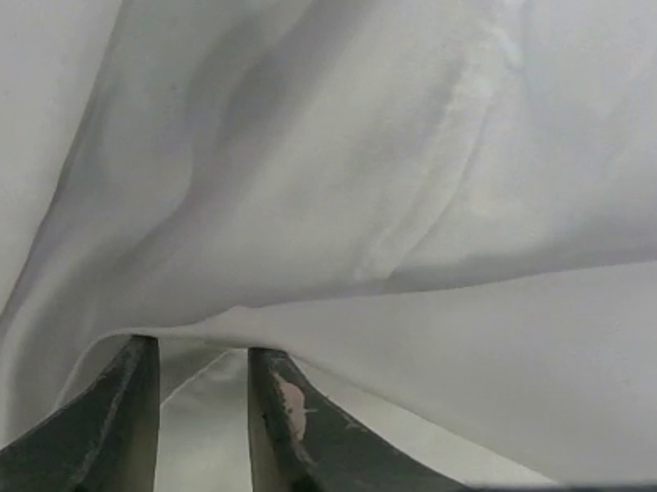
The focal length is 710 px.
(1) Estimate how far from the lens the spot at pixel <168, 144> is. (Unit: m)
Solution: Roughly 0.14 meters.
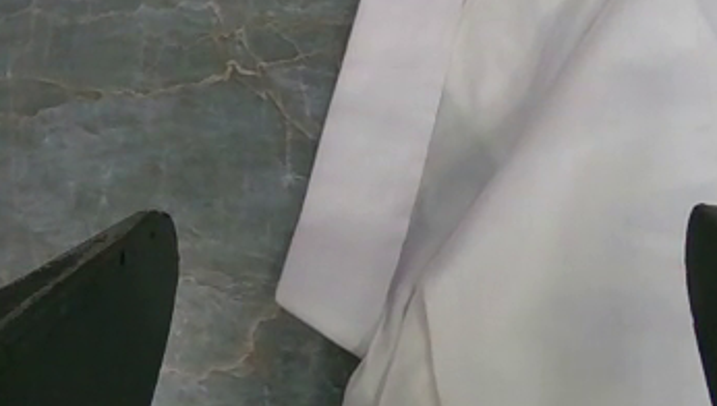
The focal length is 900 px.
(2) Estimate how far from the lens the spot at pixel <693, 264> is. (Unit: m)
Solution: Roughly 0.14 meters.
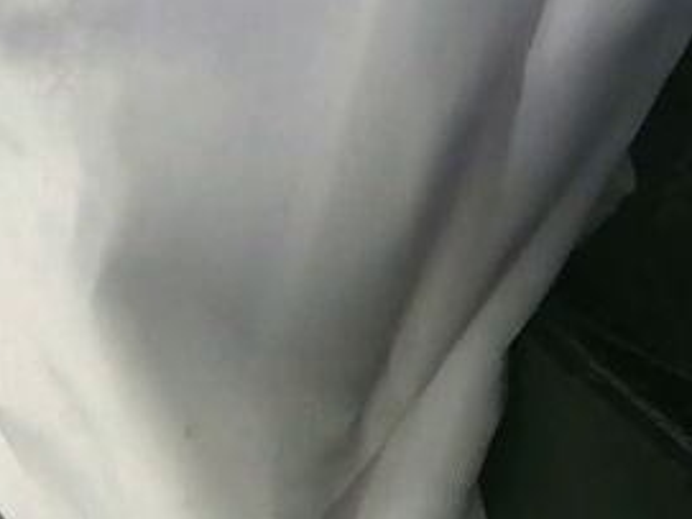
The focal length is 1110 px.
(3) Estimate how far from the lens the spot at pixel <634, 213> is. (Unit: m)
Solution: Roughly 0.13 meters.
